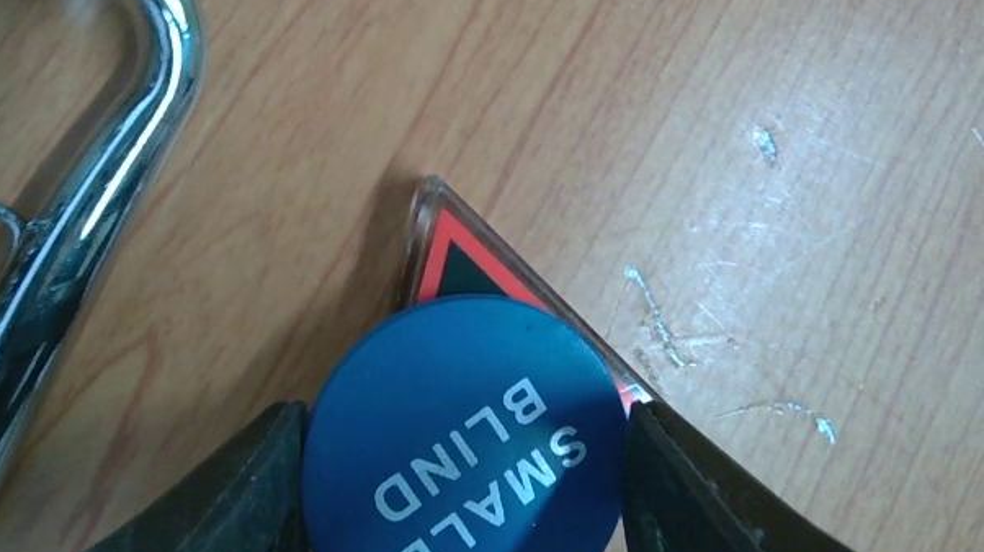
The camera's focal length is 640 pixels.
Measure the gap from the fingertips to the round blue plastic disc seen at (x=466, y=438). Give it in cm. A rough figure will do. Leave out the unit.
1
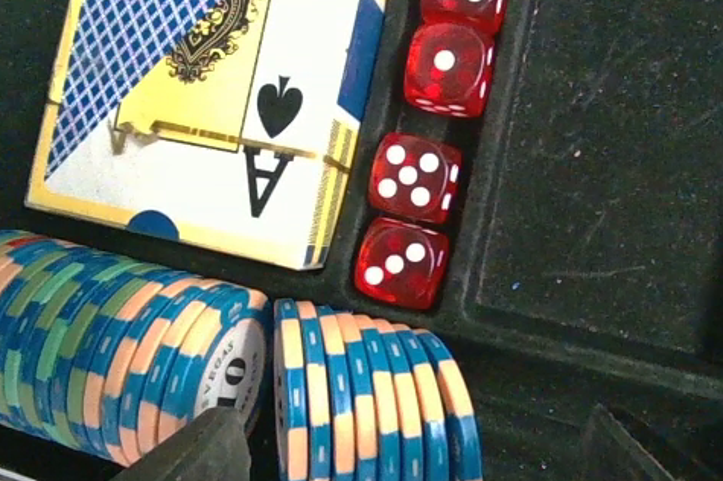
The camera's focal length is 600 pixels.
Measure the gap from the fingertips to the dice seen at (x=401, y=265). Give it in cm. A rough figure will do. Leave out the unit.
4
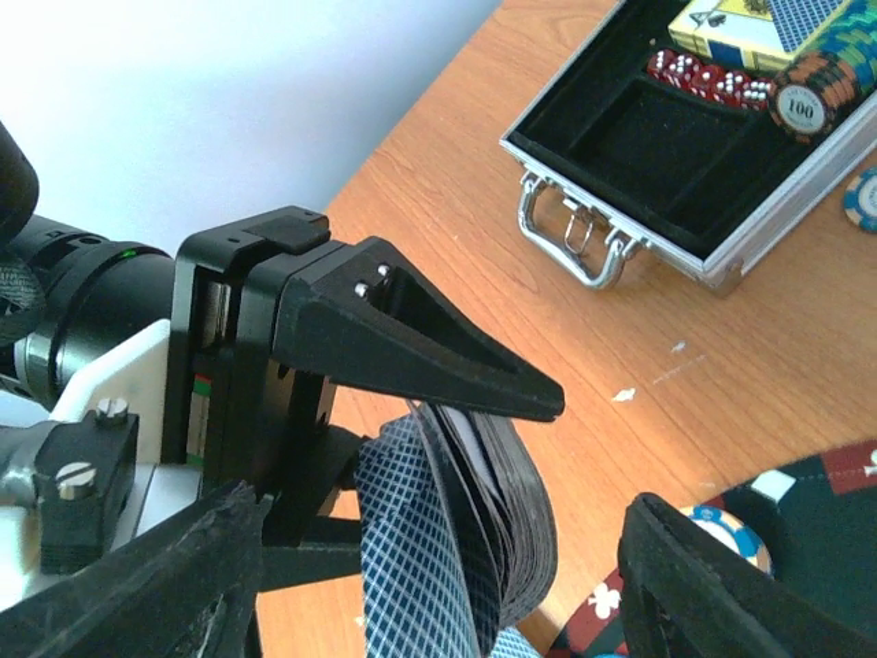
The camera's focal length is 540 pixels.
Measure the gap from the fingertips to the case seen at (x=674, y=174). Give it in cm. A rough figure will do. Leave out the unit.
29
